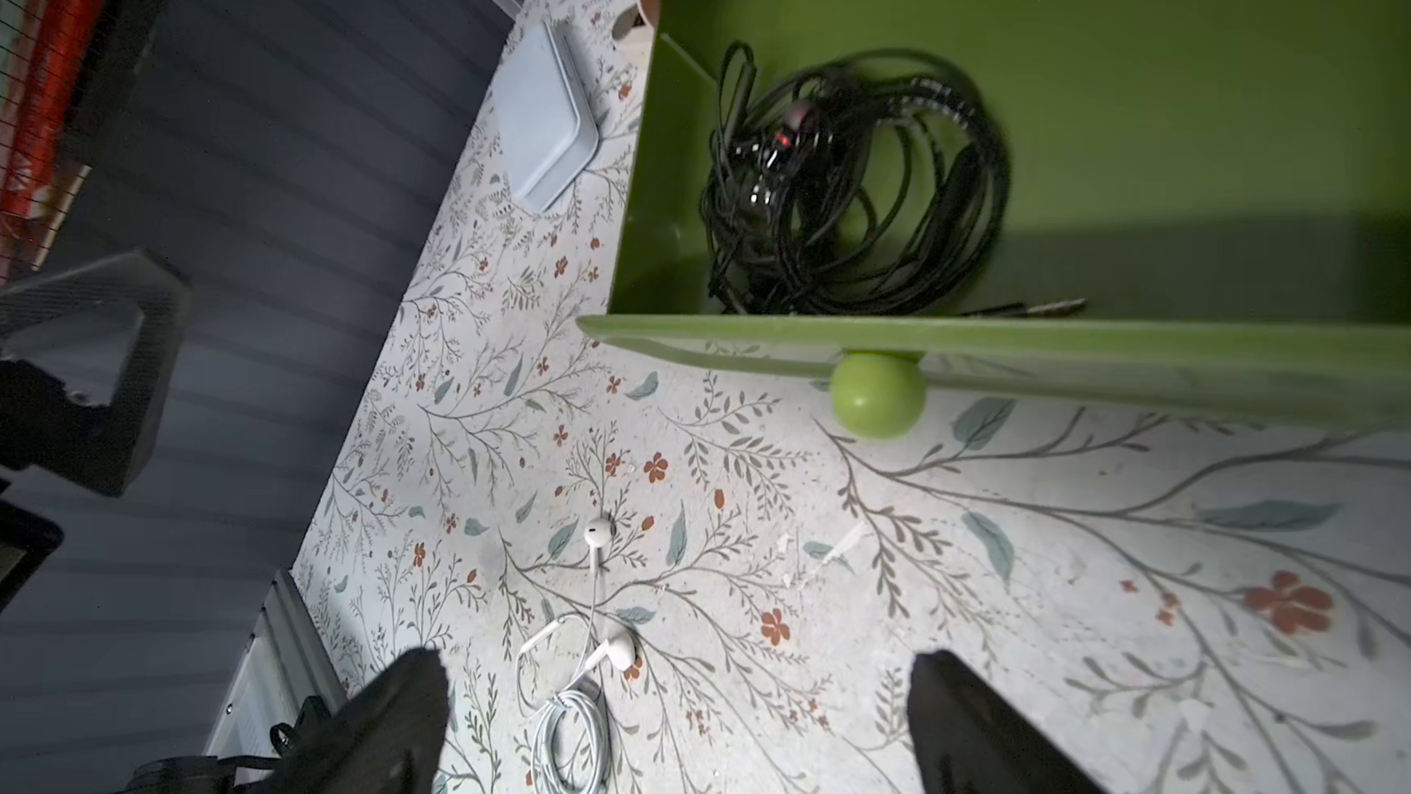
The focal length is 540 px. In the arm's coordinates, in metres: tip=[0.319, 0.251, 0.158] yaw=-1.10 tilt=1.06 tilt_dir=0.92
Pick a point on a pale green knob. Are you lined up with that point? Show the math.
Pale green knob: at (878, 382)
Where the gripper would land, going straight down: (927, 661)
Gap right in the picture ~ 0.029 m, after correcting for the viewing angle (in raw pixels, the point is left of the landing spot)
Gap up in the picture ~ 0.060 m
Picture right, in the arm's axes = (cos(yaw), sin(yaw)) = (cos(-1.10), sin(-1.10)) = (0.454, -0.891)
Picture up, in the arm's axes = (-sin(yaw), cos(yaw)) = (0.891, 0.454)
Move = gap right * picture right + gap up * picture up = 0.029 * (0.454, -0.891) + 0.060 * (0.891, 0.454) = (0.067, 0.001) m
New position = tip + move = (0.319, 0.251) + (0.067, 0.001) = (0.386, 0.252) m
Length of the move = sqrt(0.067**2 + 0.001**2) = 0.067 m
Lined up (within 0.02 m)? 0.067 >= 0.02, so no
